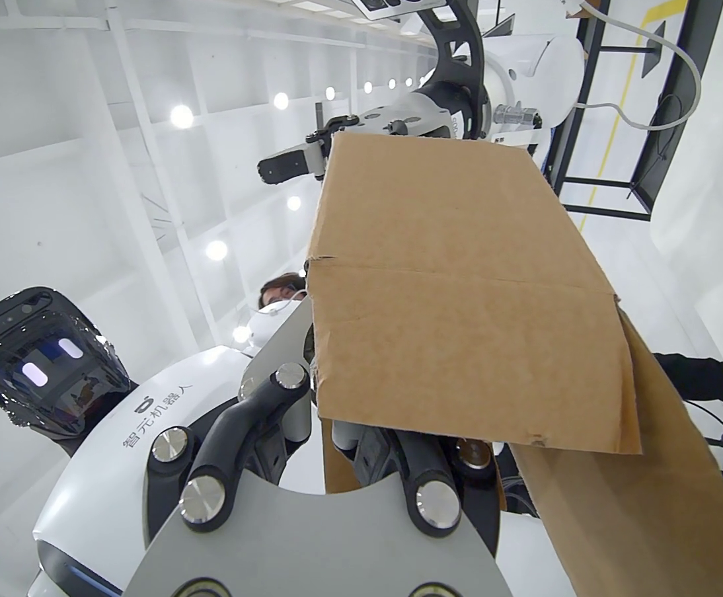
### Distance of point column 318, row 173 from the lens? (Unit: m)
approximately 0.25 m

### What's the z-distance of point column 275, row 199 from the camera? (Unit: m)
approximately 4.67 m

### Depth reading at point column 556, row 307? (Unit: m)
approximately 0.07 m

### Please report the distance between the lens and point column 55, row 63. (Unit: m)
approximately 2.26 m

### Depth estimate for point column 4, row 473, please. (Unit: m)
approximately 2.57 m

